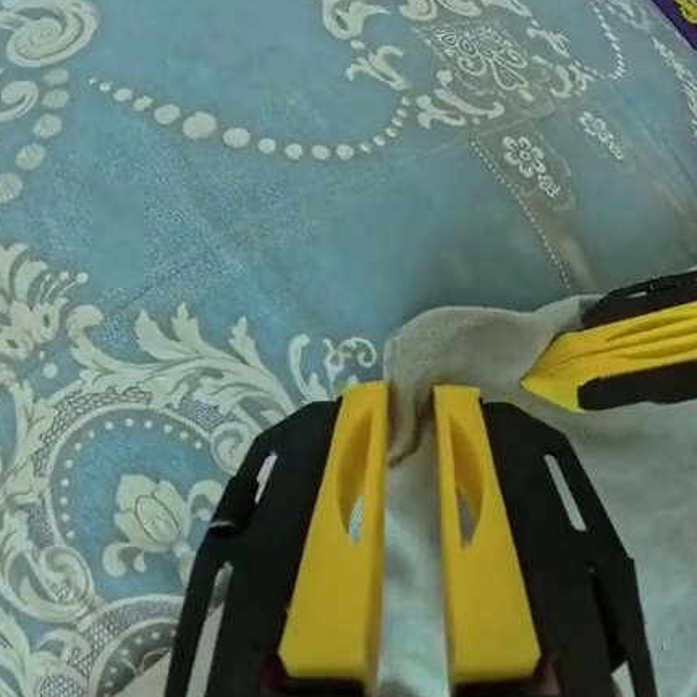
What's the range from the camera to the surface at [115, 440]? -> 17.0 centimetres
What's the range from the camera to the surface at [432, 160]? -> 24.9 centimetres
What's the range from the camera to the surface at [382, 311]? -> 21.4 centimetres
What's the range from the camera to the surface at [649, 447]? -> 22.0 centimetres
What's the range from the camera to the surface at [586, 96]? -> 31.9 centimetres
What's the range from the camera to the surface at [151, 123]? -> 21.0 centimetres
